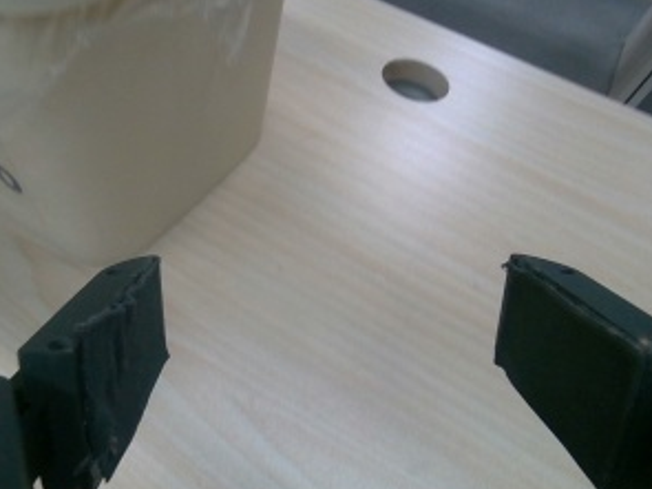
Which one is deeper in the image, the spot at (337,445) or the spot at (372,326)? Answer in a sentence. When the spot at (372,326) and the spot at (337,445) are compared by camera distance, the farther is the spot at (372,326).
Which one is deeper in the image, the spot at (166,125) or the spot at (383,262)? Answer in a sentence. When the spot at (383,262) and the spot at (166,125) are compared by camera distance, the farther is the spot at (383,262).
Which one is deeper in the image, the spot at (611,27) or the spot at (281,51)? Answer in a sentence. When the spot at (281,51) and the spot at (611,27) are compared by camera distance, the farther is the spot at (611,27).
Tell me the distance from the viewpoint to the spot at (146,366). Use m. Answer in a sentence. The spot at (146,366) lies at roughly 0.084 metres from the camera.
